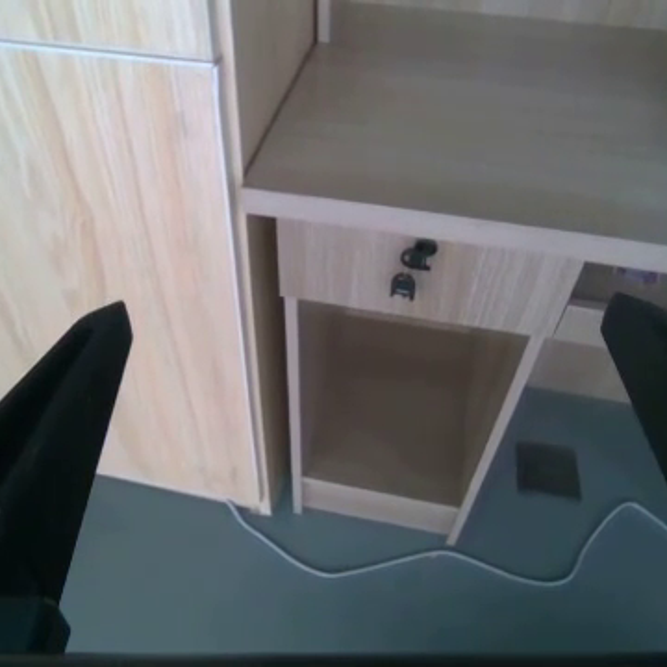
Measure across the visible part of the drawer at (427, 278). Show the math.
Physical size: about 28.1 cm
Edge pixels: (281, 259), (567, 298)
Size in pixels = sqrt((567 - 281)^2 + (298 - 259)^2) = 289 px
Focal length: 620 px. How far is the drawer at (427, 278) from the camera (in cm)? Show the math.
Depth = focal length * physical size / size in pixels = 620 * 28.1 / 289 = 60.3 cm
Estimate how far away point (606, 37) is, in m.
0.773
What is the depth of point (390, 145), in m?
0.606
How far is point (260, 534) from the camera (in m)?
1.036
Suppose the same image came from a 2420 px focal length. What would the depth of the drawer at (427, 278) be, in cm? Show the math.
Depth = focal length * physical size / size in pixels = 2420 * 28.1 / 289 = 235.3 cm
